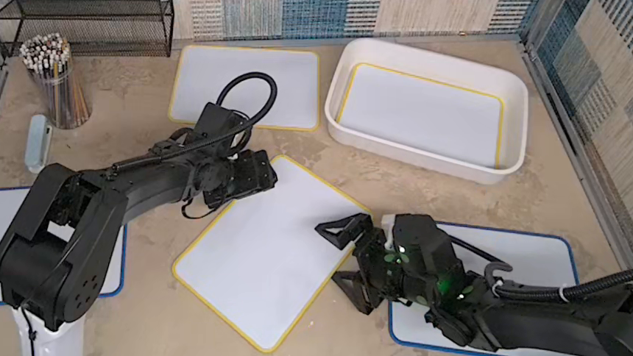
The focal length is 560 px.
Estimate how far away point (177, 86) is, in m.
1.167
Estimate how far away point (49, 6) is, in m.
1.183
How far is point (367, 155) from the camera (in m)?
1.039
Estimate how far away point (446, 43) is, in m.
1.248
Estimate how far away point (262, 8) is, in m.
1.208
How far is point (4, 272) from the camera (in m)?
0.527
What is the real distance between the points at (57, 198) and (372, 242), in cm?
45.8
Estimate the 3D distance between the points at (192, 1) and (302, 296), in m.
0.635
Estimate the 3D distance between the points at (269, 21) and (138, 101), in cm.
33.8
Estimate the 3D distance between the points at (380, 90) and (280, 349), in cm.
54.4
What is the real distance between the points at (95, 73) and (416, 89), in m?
0.671
